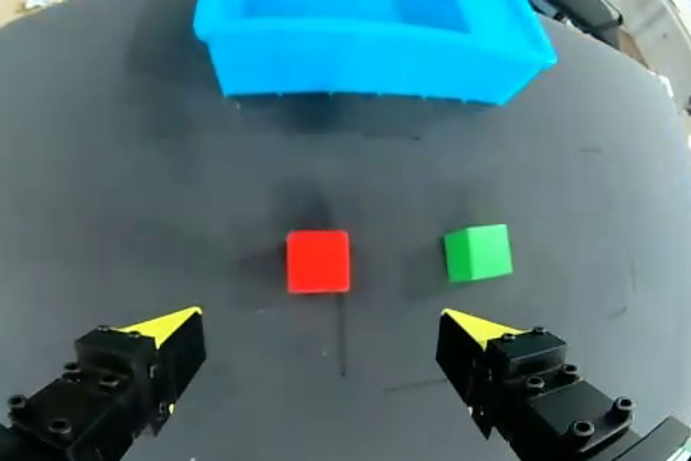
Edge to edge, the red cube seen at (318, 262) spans 3.1 cm.
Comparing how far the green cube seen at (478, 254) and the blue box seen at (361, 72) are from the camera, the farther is the blue box.
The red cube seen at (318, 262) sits 15.6 cm from the camera.
